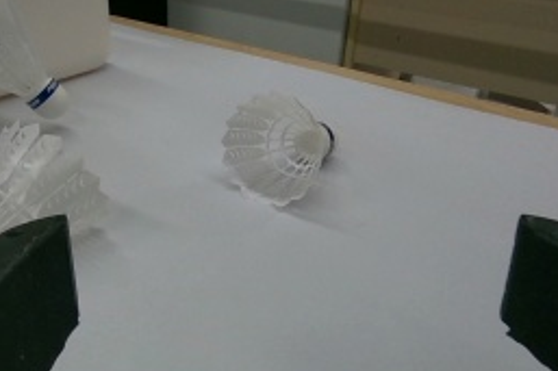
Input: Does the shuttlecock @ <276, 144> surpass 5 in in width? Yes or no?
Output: No.
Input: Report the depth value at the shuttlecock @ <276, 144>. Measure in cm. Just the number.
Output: 27.3
